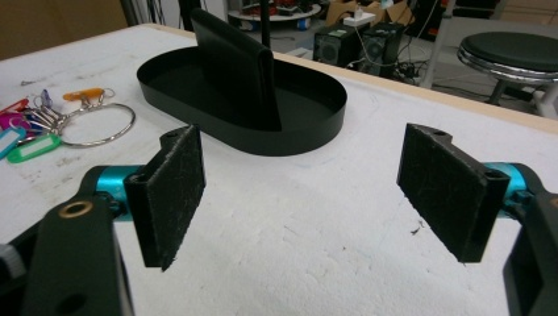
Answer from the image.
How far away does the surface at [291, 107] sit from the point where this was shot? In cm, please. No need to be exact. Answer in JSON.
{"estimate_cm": 36}
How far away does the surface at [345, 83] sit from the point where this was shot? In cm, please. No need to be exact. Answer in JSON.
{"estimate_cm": 41}
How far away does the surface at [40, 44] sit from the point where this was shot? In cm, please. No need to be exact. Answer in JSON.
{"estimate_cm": 155}
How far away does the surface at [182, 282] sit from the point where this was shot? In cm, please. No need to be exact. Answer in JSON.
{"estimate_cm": 18}
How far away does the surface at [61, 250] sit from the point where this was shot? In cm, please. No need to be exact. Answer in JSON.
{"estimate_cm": 5}
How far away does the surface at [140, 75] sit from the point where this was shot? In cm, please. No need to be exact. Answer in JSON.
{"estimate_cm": 38}
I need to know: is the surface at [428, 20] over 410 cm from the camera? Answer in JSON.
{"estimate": false}
